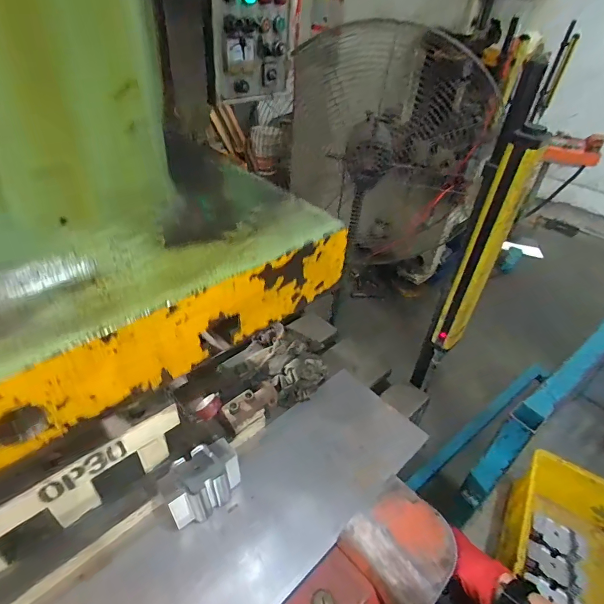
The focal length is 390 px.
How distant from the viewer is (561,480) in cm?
82.1

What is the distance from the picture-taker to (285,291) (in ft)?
1.228

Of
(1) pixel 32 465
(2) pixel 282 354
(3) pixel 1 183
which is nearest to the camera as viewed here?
(3) pixel 1 183

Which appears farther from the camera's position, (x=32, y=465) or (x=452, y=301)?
(x=452, y=301)

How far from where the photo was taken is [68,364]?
24.9 cm

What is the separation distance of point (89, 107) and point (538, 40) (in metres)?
2.001

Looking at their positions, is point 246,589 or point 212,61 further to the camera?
point 212,61

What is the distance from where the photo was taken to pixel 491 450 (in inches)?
23.96

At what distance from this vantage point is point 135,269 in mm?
302

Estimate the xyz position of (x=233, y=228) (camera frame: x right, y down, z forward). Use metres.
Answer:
(-0.065, -0.069, 0.368)

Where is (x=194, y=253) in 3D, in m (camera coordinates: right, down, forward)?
(-0.090, -0.041, 0.329)

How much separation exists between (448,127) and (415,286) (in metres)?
0.877

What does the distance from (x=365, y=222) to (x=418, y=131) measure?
0.541 metres

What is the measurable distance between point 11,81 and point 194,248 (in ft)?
0.512

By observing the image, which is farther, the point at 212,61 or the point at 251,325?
the point at 212,61

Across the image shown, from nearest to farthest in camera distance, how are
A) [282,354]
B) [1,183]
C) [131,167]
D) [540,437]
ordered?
1. [1,183]
2. [131,167]
3. [282,354]
4. [540,437]

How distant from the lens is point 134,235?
1.044ft

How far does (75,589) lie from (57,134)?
0.505m

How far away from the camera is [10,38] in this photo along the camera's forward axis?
0.709 ft

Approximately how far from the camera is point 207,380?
27.35 inches

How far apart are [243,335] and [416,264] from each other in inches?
93.20

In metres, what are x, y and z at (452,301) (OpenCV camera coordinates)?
(0.241, -0.001, 0.628)

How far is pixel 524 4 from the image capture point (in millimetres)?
1711
